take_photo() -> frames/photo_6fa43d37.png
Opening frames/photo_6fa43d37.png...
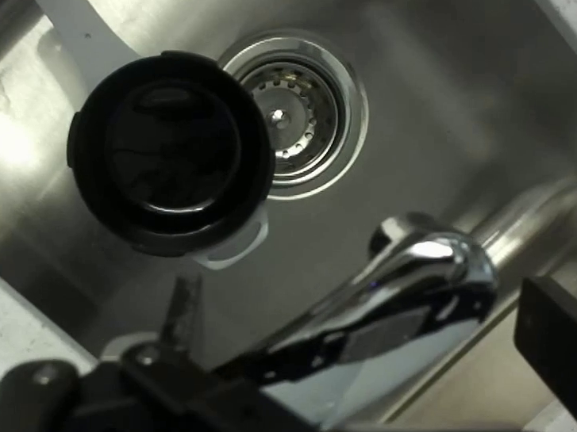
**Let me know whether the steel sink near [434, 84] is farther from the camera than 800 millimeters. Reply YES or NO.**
NO

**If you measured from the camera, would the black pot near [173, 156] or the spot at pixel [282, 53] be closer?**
black pot near [173, 156]

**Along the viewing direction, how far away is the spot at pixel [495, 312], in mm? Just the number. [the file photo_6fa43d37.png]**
423

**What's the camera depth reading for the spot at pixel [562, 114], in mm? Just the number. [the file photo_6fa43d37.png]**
390

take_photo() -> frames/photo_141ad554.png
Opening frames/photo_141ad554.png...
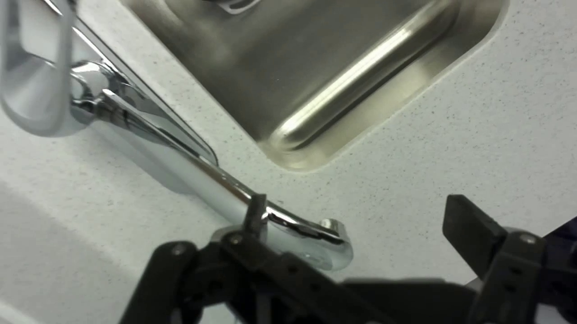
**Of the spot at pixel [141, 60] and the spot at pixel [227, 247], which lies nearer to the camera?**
spot at pixel [227, 247]

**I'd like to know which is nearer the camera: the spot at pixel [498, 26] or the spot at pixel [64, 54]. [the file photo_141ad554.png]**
spot at pixel [64, 54]

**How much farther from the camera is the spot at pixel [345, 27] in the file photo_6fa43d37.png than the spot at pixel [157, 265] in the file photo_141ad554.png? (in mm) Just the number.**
307

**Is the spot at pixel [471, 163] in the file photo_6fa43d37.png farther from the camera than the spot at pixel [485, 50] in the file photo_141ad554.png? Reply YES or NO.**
YES

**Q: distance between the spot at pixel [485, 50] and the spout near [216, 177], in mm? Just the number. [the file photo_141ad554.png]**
273

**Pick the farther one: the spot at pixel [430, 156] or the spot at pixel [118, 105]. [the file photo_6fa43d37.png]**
spot at pixel [430, 156]

